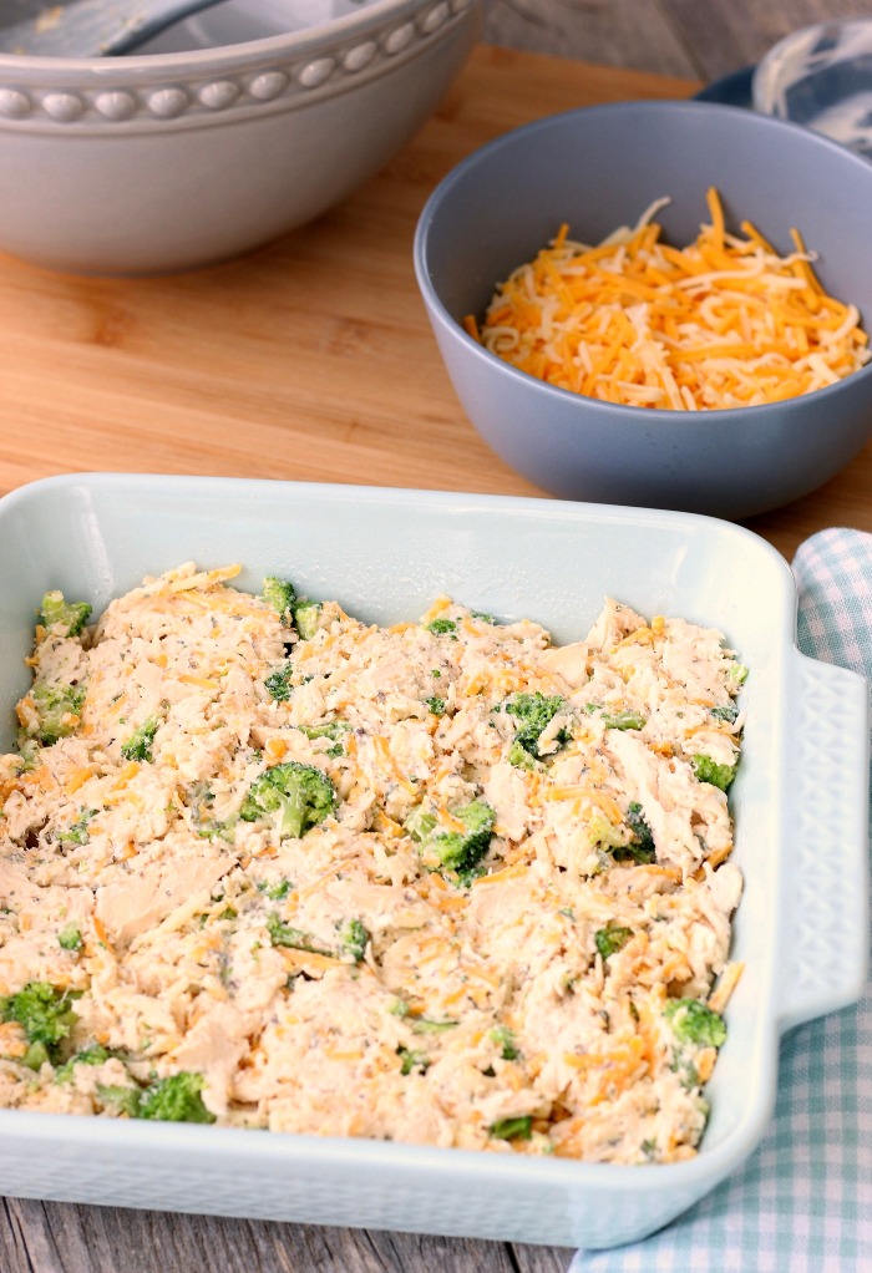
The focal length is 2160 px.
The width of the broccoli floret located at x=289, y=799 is 3 cm.
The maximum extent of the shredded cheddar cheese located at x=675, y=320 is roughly 14 cm.
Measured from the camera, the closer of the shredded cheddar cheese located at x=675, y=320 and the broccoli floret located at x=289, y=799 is the broccoli floret.
